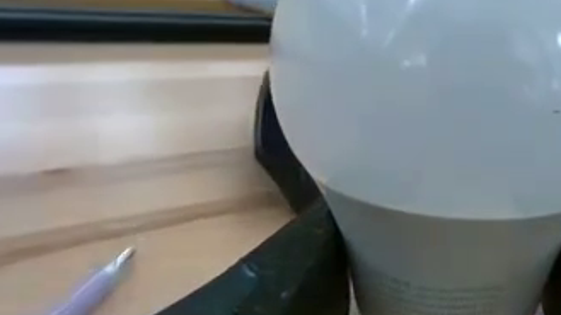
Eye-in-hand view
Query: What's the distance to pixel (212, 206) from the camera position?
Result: 31.4 centimeters
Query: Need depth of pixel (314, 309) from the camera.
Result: 7.6 centimeters
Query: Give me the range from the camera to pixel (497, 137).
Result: 5.8 centimeters
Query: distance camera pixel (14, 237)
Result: 27.3 centimeters
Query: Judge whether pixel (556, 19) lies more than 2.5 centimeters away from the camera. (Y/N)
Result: Y
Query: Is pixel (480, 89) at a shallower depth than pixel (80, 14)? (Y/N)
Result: Y
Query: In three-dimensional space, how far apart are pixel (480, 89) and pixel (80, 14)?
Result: 41.6 centimeters
